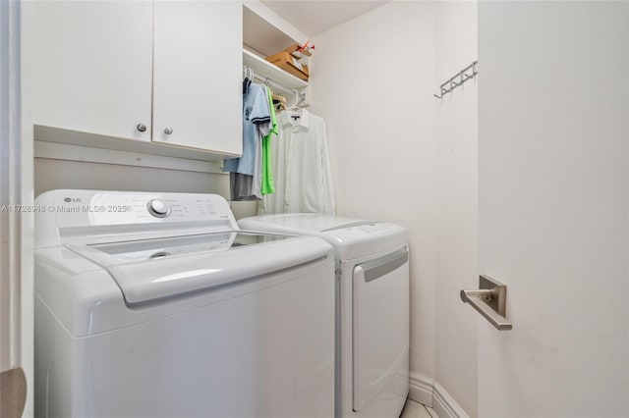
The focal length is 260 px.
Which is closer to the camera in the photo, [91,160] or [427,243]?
[91,160]

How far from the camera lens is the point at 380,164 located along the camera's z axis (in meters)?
1.82

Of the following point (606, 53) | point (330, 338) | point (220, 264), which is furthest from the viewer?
point (330, 338)

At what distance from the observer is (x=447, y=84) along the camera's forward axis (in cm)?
146

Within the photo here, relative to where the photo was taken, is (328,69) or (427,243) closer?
(427,243)

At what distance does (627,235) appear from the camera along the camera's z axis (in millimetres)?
328

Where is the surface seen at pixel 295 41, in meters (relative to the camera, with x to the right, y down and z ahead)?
(-0.15, -1.32, 2.05)

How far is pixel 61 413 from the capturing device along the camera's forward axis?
448 mm

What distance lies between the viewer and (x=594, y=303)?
36cm

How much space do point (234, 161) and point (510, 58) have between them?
55.5 inches

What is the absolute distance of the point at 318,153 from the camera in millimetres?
1941

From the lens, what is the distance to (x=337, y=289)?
96 centimetres

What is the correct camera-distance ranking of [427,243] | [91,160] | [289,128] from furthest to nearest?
[289,128] > [427,243] > [91,160]

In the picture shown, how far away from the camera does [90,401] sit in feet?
1.35

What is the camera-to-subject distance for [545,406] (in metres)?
0.42

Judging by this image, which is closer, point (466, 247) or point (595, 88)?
point (595, 88)

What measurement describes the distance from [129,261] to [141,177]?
1045 millimetres

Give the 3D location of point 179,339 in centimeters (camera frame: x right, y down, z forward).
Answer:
(-26, 25, 50)

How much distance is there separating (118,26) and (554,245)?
1541mm

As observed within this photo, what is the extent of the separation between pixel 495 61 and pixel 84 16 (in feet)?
4.45

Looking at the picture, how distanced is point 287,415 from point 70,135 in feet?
4.24

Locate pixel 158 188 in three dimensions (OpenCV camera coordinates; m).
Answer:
(-0.89, -0.12, 1.50)

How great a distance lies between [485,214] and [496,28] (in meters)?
0.39
